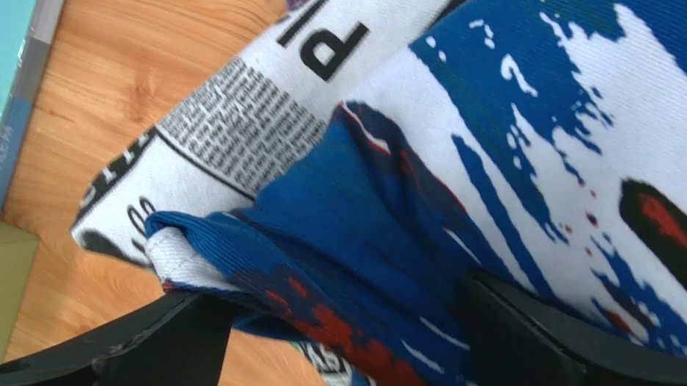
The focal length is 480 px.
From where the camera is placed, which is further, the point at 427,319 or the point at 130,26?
the point at 130,26

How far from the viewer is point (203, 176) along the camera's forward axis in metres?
0.136

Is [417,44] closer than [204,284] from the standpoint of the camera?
No

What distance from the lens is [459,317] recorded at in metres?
0.131

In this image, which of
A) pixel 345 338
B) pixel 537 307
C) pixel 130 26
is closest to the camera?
pixel 537 307

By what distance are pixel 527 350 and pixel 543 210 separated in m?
0.046

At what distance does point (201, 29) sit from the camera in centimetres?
31.8

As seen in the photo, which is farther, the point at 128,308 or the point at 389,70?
the point at 128,308

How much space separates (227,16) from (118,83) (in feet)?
0.290

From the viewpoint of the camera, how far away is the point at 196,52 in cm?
31.9

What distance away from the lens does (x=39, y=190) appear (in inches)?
13.30

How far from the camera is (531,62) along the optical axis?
0.127 meters

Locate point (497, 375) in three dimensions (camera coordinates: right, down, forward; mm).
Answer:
(36, 43, 109)

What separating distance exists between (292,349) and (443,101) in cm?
22.6

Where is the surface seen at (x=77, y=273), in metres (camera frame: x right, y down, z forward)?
(-0.189, 0.057, 0.333)

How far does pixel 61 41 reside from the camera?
13.16 inches

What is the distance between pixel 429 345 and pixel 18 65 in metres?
0.333

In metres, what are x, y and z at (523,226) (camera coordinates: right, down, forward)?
(0.048, 0.009, 0.126)

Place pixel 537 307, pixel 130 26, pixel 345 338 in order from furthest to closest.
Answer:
1. pixel 130 26
2. pixel 345 338
3. pixel 537 307

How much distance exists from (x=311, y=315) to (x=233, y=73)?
0.075m

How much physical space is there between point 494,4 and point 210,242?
9.8cm

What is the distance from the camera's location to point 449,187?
12.9 cm

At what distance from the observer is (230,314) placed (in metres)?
0.138
